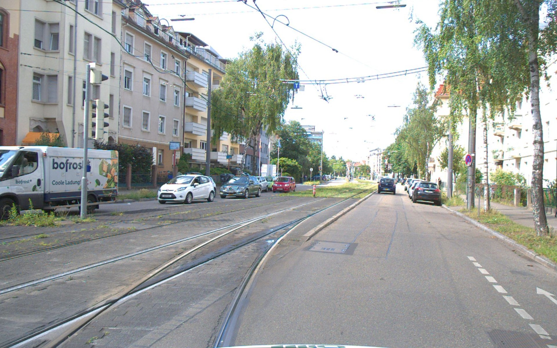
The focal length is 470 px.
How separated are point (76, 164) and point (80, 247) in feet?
26.9

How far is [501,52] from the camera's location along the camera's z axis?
43.8 feet

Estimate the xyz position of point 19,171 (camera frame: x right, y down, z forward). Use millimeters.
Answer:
(-7989, 8, 14167)

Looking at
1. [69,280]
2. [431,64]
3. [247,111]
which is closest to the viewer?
[69,280]

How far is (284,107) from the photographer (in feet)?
156

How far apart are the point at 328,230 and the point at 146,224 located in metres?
5.21

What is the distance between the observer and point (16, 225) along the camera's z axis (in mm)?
12027

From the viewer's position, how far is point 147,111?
4609 centimetres

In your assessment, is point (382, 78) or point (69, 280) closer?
point (69, 280)

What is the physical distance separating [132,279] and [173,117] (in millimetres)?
46549

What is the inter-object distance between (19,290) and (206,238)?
17.2 ft

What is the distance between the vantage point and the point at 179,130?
52981 mm

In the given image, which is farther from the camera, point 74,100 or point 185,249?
point 74,100

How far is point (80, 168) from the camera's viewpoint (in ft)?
53.4

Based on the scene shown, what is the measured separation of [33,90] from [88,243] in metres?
26.4

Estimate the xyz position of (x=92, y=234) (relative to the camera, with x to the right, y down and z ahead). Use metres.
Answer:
(-4.41, 1.39, 10.82)

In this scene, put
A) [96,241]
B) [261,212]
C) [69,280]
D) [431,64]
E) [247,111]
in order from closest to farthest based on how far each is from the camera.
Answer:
[69,280], [96,241], [261,212], [431,64], [247,111]

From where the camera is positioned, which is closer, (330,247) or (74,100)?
(330,247)

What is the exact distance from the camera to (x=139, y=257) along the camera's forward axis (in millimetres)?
8225

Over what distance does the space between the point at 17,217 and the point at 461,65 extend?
16873 millimetres

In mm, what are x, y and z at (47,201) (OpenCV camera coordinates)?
(-7522, 931, 14926)

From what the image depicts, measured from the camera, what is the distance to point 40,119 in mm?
32244

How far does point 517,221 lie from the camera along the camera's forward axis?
1732 centimetres
